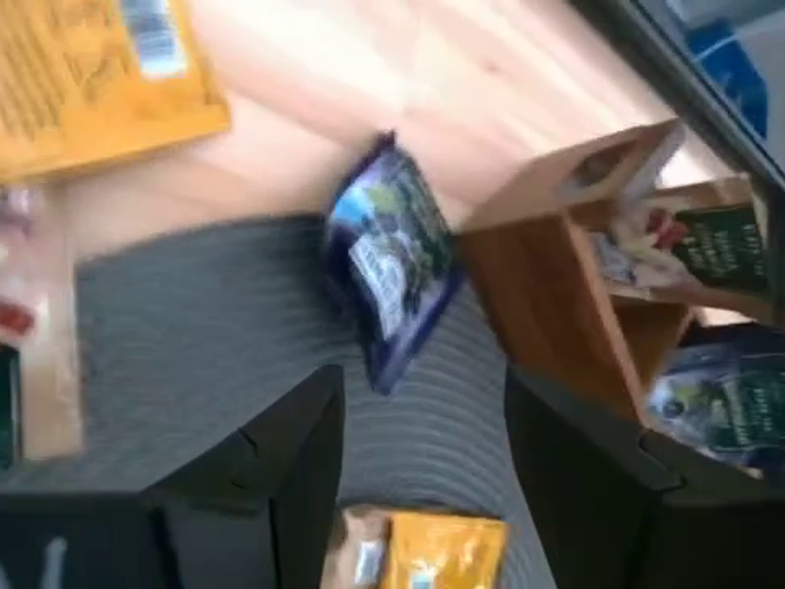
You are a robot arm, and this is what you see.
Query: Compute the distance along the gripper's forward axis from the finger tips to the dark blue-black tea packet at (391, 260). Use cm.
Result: Roughly 6.0 cm
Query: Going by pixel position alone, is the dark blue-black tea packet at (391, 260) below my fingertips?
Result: No
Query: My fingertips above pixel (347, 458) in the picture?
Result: Yes
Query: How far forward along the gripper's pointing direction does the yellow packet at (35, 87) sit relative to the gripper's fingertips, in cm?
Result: Roughly 3.0 cm
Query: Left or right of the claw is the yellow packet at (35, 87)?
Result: Left
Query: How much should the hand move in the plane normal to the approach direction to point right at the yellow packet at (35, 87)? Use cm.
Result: Left: 8.7 cm, up: 6.0 cm
